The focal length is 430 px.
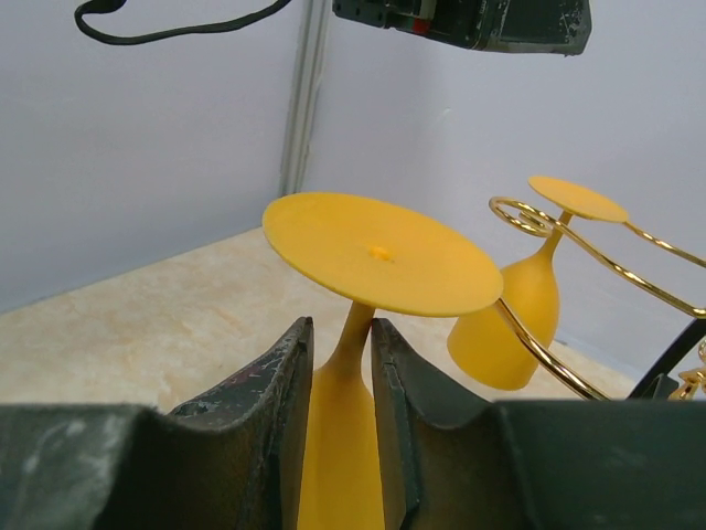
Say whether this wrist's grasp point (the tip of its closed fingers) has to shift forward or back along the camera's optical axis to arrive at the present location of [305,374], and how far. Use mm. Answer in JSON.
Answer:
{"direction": "back", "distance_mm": 26}

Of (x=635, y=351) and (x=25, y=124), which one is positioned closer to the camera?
(x=25, y=124)

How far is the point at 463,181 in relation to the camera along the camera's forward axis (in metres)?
0.68

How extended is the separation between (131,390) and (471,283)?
1.293 ft

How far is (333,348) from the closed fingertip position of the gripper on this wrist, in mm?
380

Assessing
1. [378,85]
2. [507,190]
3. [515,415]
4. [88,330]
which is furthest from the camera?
[378,85]

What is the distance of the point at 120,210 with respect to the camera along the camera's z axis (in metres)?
0.59

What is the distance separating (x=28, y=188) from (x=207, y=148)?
249 millimetres

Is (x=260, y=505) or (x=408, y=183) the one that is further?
(x=408, y=183)

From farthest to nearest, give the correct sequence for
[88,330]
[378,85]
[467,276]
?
[378,85] → [88,330] → [467,276]

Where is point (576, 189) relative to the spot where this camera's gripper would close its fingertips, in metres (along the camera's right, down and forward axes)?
(0.182, -0.083, 0.194)

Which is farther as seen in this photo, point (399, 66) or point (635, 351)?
point (399, 66)

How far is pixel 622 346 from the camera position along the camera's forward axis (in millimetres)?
617

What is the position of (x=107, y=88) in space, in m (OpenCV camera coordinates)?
(-0.295, -0.216, 0.514)

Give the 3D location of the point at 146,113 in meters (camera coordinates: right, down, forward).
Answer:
(-0.272, -0.204, 0.565)

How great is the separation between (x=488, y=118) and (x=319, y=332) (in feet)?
1.29

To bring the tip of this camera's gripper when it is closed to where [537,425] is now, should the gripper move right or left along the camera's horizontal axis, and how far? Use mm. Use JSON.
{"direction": "right", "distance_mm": 18}

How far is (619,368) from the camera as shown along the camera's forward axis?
61.2cm

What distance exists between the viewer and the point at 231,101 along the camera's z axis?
665mm

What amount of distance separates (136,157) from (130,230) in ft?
0.35

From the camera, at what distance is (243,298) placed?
568mm

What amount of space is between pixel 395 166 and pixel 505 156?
185 mm

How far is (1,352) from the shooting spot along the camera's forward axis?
1.359ft

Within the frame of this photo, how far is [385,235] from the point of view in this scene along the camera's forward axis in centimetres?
13.7

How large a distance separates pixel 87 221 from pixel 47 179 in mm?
74

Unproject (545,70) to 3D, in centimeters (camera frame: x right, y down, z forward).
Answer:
(25.6, -26.3, 56.9)

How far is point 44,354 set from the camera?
42.2 centimetres
